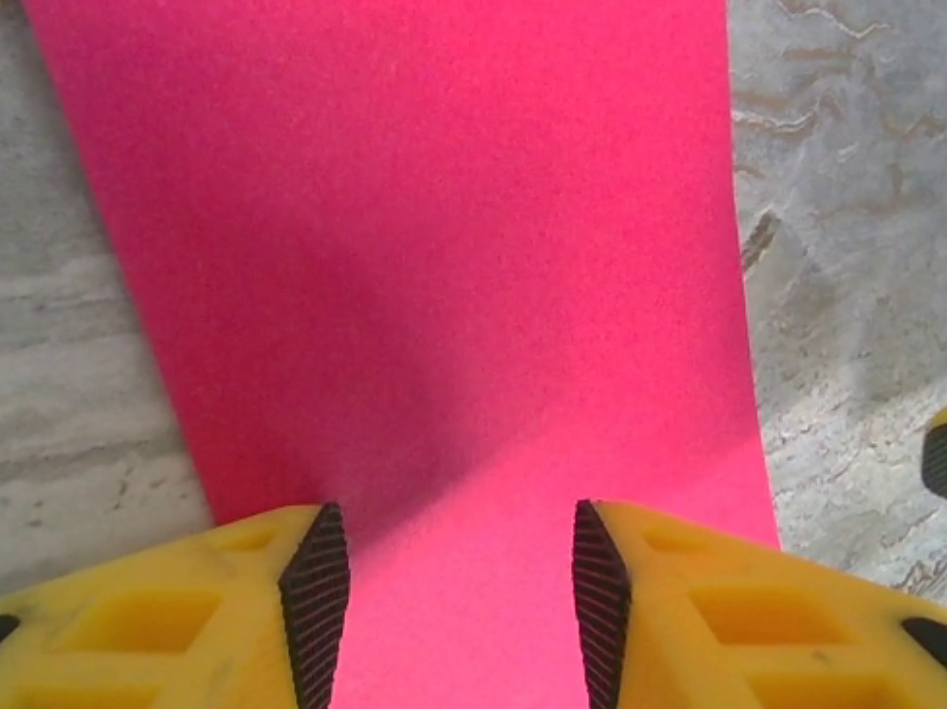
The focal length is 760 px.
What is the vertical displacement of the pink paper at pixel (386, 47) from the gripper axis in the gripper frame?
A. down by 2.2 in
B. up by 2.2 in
B
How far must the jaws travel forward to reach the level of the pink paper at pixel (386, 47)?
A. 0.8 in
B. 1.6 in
A
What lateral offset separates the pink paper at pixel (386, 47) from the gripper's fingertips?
left by 0.3 in
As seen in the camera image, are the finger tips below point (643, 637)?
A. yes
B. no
B
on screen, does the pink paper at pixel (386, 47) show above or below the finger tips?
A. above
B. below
A
